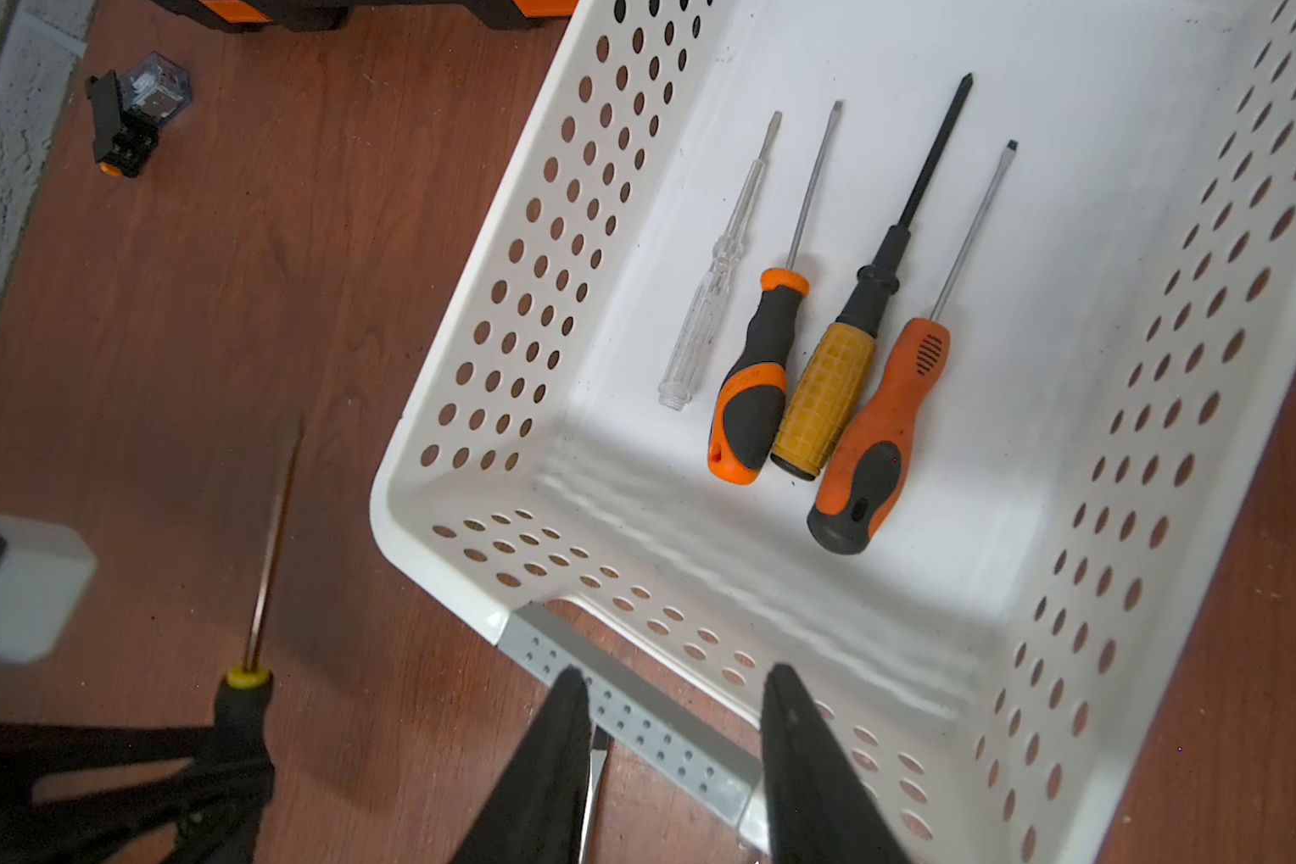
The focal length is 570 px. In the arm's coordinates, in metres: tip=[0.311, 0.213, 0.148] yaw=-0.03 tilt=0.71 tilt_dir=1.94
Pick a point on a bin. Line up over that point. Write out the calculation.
Bin: pixel (500, 274)
Spot straight below the gripper: (785, 575)
Offset right in the image: about -0.086 m
Offset up in the image: about 0.101 m
Image right, in the arm's axes = (cos(yaw), sin(yaw)) = (cos(-0.03), sin(-0.03)) = (1.000, -0.030)
Image up, in the arm's axes = (-sin(yaw), cos(yaw)) = (0.030, 1.000)
Move = offset right * image right + offset up * image up = -0.086 * (1.000, -0.030) + 0.101 * (0.030, 1.000) = (-0.083, 0.104) m
Goal = tip + move = (0.311, 0.213) + (-0.083, 0.104) = (0.228, 0.317) m
Distance to move = sqrt((-0.083)^2 + 0.104^2) = 0.133 m
Lined up before the move (within 0.02 m)? 0.133 >= 0.02, so no
